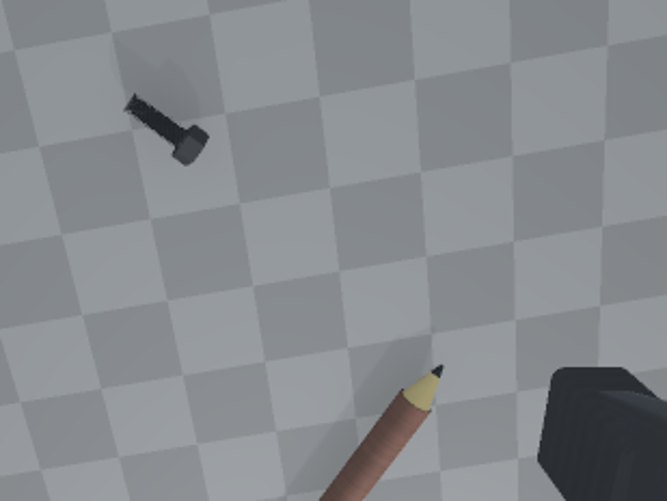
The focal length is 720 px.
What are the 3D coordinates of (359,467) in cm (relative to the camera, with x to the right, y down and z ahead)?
(0.7, 6.9, 23.2)

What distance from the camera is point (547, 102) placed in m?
0.21

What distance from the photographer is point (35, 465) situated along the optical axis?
220 mm

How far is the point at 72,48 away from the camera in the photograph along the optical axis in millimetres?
179

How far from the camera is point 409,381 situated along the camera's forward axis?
23.5 cm

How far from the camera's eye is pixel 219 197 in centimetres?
20.1

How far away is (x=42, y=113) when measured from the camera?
0.601ft

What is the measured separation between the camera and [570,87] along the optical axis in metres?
0.21

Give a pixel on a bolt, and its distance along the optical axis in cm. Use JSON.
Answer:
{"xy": [169, 130], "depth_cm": 18.5}

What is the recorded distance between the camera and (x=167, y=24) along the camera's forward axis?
183 mm
